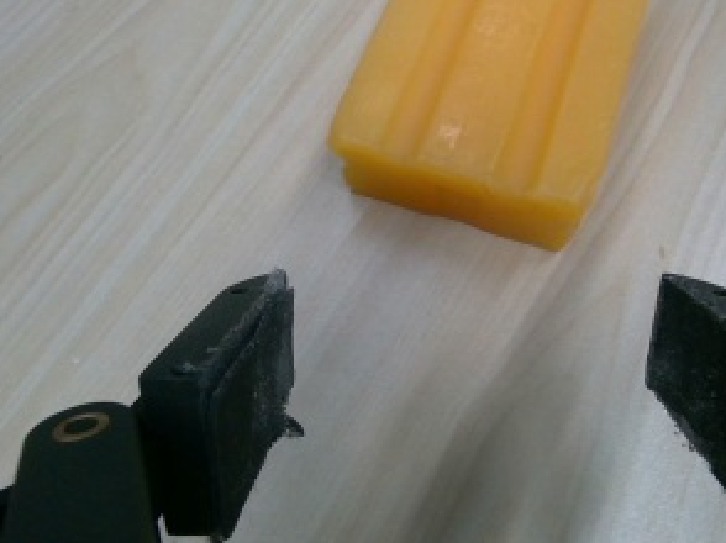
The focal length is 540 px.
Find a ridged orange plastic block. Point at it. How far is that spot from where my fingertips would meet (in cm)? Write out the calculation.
Where the fingertips would meet: at (470, 309), depth ≈ 11.4 cm
Ridged orange plastic block: at (500, 82), depth ≈ 14.2 cm
Ahead = object depth - fingertip depth = 14.2 - 11.4 = 2.8 cm
Right of the fingertips ≈ 1.0 cm
Down from the fingertips ≈ -5.8 cm
Total distance = √(ahead² + right² + down²) = √(2.8² + 1.0² + (-5.8)²) = 6.5 cm
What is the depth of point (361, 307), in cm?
15.5
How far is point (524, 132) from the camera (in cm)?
13.7
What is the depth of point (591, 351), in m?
0.15
